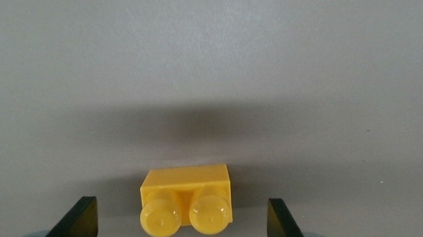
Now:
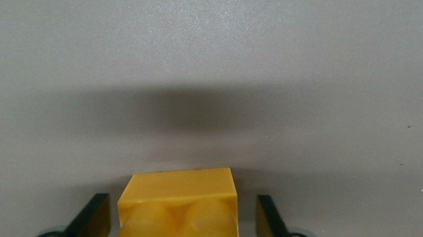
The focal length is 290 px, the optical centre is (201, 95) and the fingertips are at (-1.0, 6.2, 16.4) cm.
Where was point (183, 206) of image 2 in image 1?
[189, 191]
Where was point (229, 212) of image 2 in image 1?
[224, 194]
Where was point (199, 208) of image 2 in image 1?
[201, 192]
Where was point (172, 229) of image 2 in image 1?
[181, 207]
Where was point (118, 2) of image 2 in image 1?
[139, 36]
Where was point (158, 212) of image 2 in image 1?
[171, 195]
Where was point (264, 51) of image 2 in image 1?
[251, 72]
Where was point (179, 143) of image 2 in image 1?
[186, 146]
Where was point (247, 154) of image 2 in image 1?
[240, 153]
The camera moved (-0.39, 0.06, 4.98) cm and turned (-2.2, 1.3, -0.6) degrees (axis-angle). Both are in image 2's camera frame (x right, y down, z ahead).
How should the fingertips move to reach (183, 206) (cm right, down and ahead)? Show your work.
Match in image 1: (189, 191)
Lens distortion: small
Without the rotation = (189, 191) rotated by (2.2, -1.3, 0.6) degrees = (182, 179)
Shift in y = 179 - 206 = -27 px
Pixels from centre = 179 - 95 = 84 px
Depth = (focal length · move down - pixels from centre · move ahead) / shift = (290 · 0.06 - 84 · 4.98) / (-27) = (17.4 - 418.32) / (-27) = -400.92 / (-27) = 14.8 cm
Right of the camera = (x - centre x) · depth / focal length = (183 - 201) · 14.8 / 290 = -0.9 cm
Down from the camera = (y - centre y) · depth / focal length = (206 - 95) · 14.8 / 290 = 5.7 cm
From the fingertips = (right, down, depth) - fingertips = (-0.9, 5.7, 14.8) - (-1.0, 6.2, 16.4) = (0.1, -0.5, -1.6) cm
Would the fingertips close on that exact spot? yes
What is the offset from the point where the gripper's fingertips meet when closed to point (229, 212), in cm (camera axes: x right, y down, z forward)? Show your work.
Match in image 1: (224, 194)
Lens distortion: small
Without the rotation = (224, 194) rotated by (2.2, -1.3, 0.6) degrees = (216, 182)
Shift in y = 182 - 212 = -30 px
Pixels from centre = 182 - 95 = 87 px
Depth = (focal length · move down - pixels from centre · move ahead) / shift = (290 · 0.06 - 87 · 4.98) / (-30) = (17.4 - 433.26) / (-30) = -415.86 / (-30) = 13.9 cm
Right of the camera = (x - centre x) · depth / focal length = (229 - 201) · 13.9 / 290 = 1.3 cm
Down from the camera = (y - centre y) · depth / focal length = (212 - 95) · 13.9 / 290 = 5.6 cm
From the fingertips = (right, down, depth) - fingertips = (1.3, 5.6, 13.9) - (-1.0, 6.2, 16.4) = (2.3, -0.6, -2.5) cm
Would the fingertips close on that exact spot? maybe
